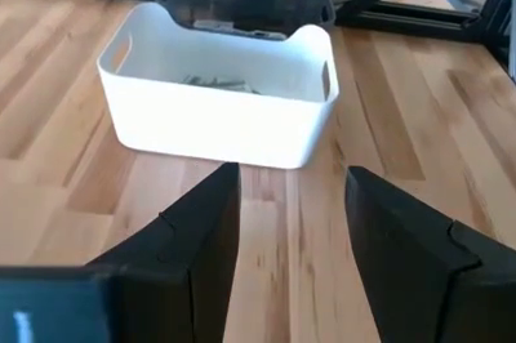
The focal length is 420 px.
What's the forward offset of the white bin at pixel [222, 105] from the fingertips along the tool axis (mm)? 206
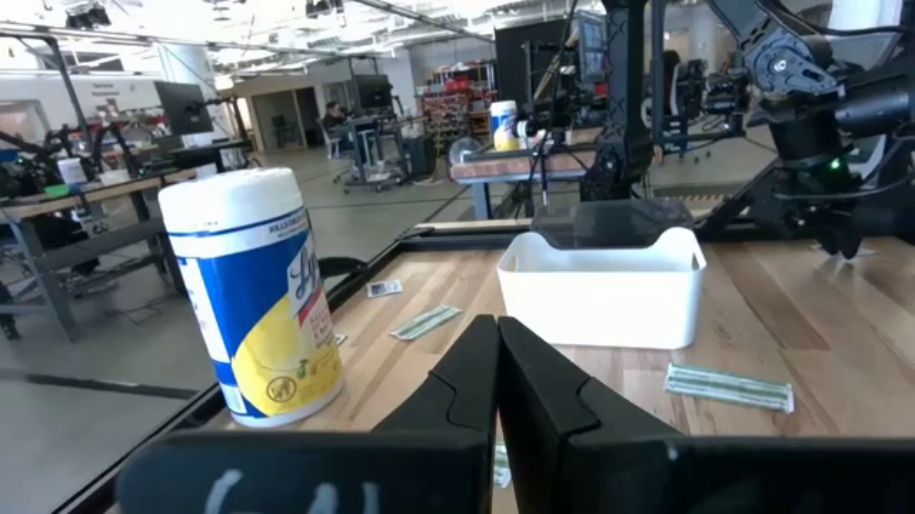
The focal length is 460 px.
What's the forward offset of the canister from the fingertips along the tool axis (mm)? 228
